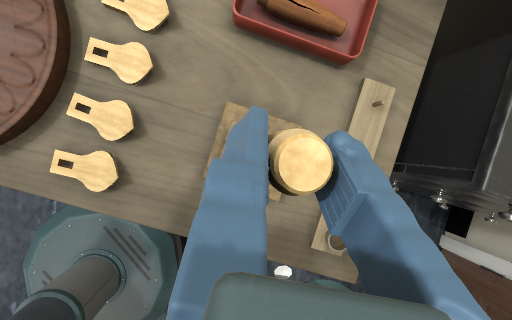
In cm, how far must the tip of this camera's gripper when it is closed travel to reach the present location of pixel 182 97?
21.9

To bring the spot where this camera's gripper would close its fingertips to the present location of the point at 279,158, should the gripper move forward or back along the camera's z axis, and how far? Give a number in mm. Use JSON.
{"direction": "back", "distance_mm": 43}

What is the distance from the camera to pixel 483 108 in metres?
0.410

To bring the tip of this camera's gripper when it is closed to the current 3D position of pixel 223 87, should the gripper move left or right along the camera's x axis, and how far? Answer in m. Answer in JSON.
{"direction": "left", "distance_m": 0.044}

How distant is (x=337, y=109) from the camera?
356mm

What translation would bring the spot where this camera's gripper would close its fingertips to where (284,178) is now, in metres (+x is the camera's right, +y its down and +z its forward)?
(0.008, 0.021, -0.043)

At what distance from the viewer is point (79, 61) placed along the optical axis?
324mm

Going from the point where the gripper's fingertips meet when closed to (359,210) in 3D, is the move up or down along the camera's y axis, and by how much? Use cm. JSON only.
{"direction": "down", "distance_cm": 3.4}

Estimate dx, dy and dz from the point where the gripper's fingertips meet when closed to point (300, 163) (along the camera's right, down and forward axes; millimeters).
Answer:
(15, 15, -42)

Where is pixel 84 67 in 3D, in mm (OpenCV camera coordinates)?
(-206, -111, 324)

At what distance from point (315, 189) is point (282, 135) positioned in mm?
28

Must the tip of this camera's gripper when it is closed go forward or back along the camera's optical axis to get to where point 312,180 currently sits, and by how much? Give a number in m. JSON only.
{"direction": "back", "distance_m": 0.041}

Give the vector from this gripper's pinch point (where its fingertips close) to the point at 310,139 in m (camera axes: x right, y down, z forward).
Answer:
(0.019, 0.005, -0.042)

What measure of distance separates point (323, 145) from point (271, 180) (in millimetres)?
28

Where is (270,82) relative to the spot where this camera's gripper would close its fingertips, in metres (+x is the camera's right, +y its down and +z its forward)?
(0.015, -0.086, 0.196)

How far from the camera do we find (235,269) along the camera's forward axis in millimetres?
61

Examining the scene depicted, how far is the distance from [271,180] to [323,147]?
1.08 inches

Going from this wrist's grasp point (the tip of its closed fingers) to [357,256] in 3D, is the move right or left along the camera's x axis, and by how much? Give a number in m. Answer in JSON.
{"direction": "right", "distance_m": 0.038}

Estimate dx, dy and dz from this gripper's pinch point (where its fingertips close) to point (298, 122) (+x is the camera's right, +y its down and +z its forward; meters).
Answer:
(0.052, -0.035, 0.202)

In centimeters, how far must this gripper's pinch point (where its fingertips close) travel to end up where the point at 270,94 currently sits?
21.0
